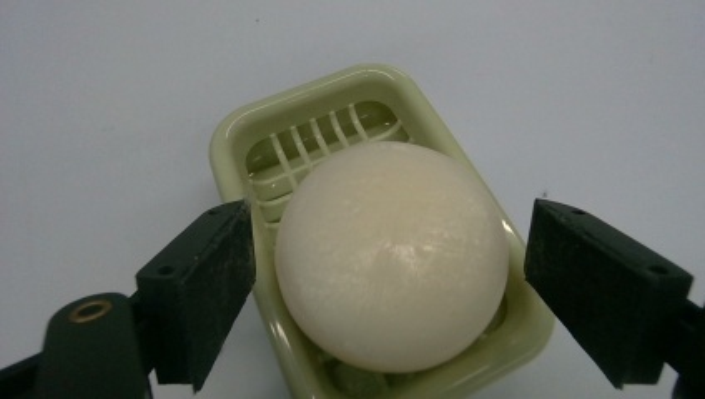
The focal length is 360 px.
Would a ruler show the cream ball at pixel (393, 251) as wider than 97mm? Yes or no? No
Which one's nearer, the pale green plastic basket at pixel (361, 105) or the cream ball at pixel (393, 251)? cream ball
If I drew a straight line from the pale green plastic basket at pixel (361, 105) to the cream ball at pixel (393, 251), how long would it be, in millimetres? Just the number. 78
